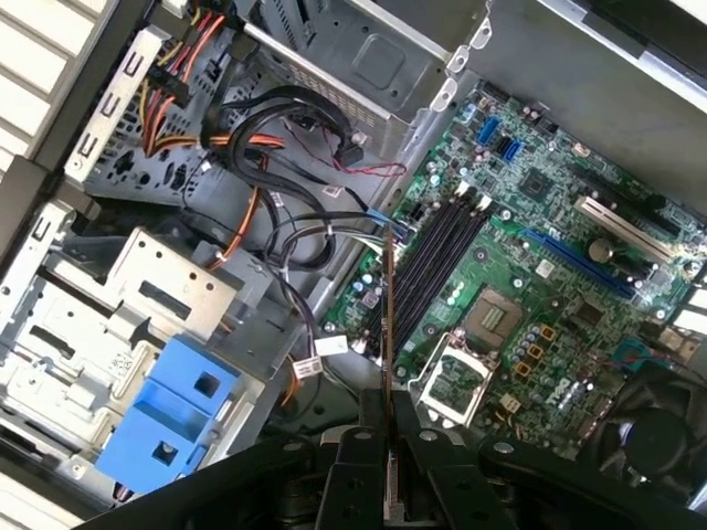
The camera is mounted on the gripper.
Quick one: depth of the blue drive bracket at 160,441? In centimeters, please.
21.9 cm.
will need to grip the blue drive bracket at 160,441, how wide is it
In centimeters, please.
4.4 cm.
